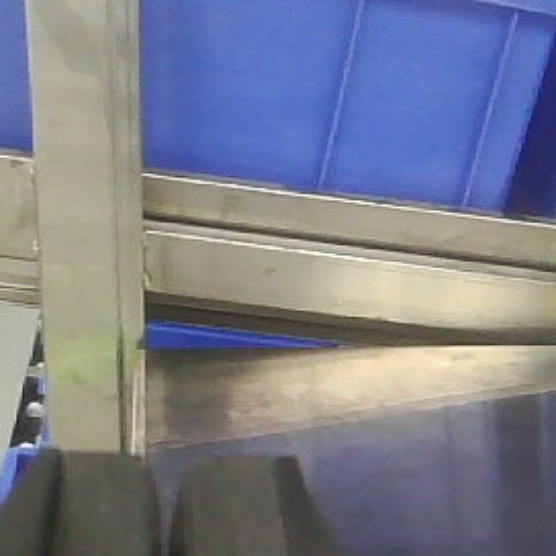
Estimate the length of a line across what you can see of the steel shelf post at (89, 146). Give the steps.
True size ≈ 6.2 cm
Endpoints: (32, 148), (139, 145)
Size in pixels = √((139 - 32)² + (148 - 145)²) = 107 px
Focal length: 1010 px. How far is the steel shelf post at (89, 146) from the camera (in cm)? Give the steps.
Distance from the camera = focal length × true size / size in pixels = 1010 × 6.2 / 107 = 58.5 cm
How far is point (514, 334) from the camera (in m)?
0.638
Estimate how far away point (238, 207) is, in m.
0.645
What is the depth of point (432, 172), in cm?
67.9
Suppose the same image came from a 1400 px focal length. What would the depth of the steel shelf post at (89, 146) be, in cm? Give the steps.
Distance from the camera = focal length × true size / size in pixels = 1400 × 6.2 / 107 = 81.1 cm
